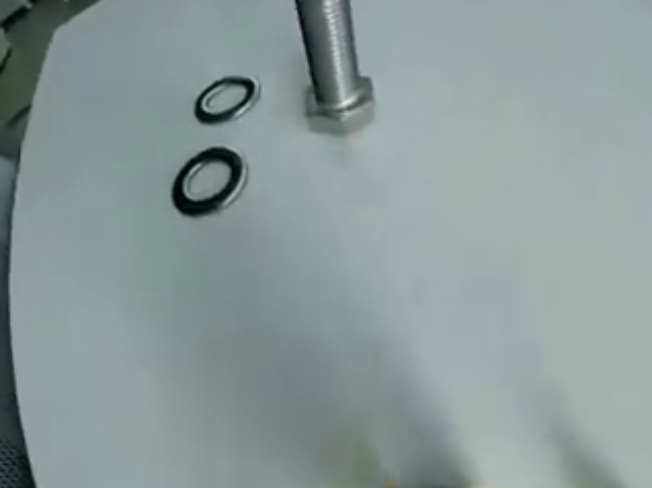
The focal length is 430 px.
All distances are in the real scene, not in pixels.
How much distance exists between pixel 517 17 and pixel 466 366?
0.674ft

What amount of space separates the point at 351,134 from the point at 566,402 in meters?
0.133

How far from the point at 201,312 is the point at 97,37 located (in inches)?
11.53

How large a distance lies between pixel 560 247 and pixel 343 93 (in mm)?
104

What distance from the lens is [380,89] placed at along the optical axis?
0.193 m

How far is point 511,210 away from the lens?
5.91 inches

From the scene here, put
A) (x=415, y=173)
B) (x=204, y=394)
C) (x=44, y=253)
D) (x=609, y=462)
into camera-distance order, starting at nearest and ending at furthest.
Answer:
(x=609, y=462) → (x=204, y=394) → (x=415, y=173) → (x=44, y=253)

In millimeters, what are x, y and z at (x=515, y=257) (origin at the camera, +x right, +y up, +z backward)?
(65, -4, -141)

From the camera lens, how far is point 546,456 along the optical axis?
10.7cm

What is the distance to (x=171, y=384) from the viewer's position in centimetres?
14.2

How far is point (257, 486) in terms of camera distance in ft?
0.393

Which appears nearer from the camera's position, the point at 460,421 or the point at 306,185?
the point at 460,421

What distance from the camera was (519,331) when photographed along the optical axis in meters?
0.128

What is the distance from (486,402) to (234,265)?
0.101 meters

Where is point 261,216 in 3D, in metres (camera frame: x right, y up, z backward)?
(-0.025, 0.011, -0.169)

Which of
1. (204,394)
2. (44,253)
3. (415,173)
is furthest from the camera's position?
(44,253)

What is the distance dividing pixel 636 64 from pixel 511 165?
124 millimetres

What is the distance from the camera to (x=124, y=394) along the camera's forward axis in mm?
144

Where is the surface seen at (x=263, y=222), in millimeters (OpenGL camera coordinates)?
(-24, 9, -167)

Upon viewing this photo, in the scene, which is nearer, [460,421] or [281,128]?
[460,421]

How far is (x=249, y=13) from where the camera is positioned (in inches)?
10.08

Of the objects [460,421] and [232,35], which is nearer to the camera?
[460,421]

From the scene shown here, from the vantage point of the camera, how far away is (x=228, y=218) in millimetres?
172
